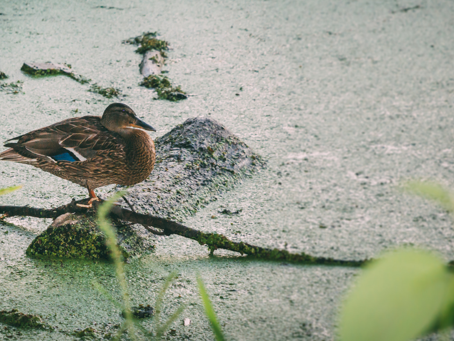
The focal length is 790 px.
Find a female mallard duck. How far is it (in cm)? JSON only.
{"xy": [89, 149], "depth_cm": 191.4}
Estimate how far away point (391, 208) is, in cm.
193.7
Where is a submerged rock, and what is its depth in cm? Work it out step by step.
Position in the image: (162, 192)
Opposite edges: (27, 253), (241, 140)
Size in the image = √((241 − 27)² + (253 − 140)²) = 242 px
True size ≈ 61.1 cm
Depth = focal length × true size / size in the image = 790 × 61.1 / 242 = 199.5 cm
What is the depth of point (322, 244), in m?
1.79
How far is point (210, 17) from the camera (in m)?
3.21
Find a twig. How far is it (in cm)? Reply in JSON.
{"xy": [167, 228], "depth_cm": 177.5}
